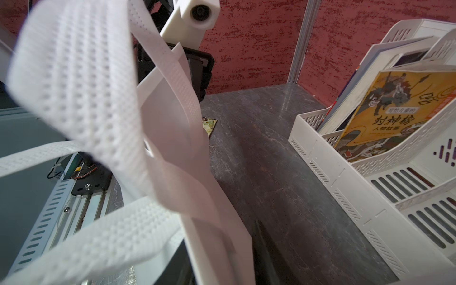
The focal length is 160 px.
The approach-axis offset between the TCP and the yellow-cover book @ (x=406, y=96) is 21.5 cm.
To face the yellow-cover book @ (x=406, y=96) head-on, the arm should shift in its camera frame up.
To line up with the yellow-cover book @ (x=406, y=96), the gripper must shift right.
